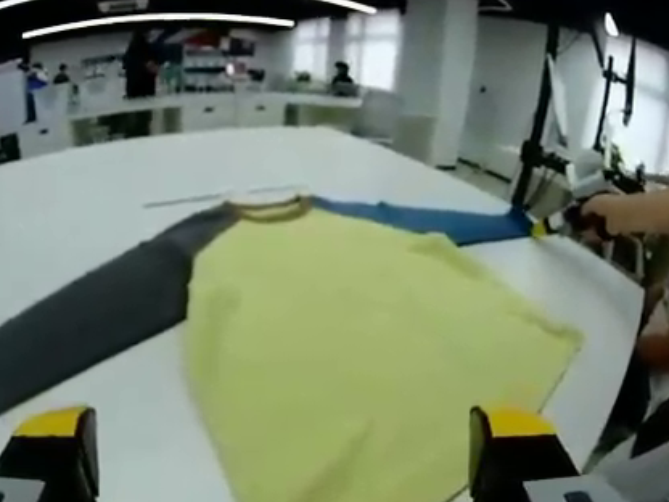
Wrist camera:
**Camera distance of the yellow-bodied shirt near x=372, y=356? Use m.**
0.262

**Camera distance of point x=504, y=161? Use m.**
4.515

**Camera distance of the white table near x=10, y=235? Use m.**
0.323

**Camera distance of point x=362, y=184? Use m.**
0.665

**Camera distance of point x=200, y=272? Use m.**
0.313

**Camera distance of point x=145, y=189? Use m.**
0.513

